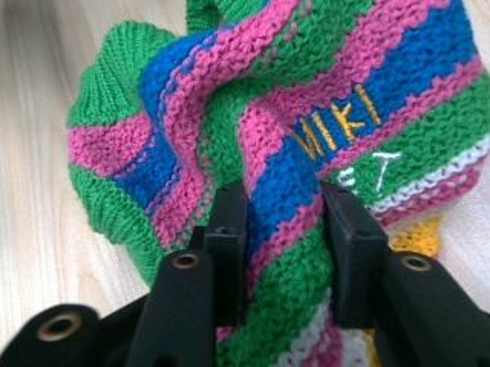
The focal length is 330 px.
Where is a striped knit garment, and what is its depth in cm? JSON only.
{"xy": [305, 92], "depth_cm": 8.9}
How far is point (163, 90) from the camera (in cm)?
8.3
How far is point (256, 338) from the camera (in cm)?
7.2
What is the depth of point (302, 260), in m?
0.07
